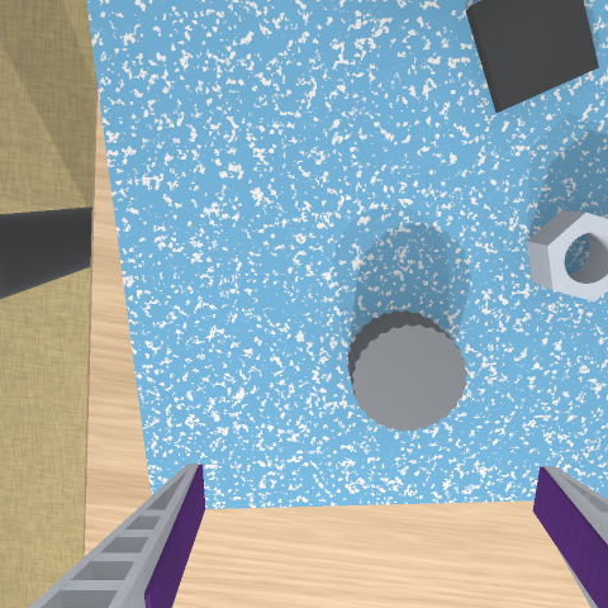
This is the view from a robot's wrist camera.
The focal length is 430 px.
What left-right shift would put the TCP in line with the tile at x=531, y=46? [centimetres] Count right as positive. +8.3
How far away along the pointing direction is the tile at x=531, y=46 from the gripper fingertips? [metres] 0.122
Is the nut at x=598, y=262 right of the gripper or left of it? right
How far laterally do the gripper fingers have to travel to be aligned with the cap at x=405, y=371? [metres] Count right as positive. +0.030
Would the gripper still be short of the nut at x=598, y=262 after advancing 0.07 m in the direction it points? Yep
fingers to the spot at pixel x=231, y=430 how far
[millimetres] 152
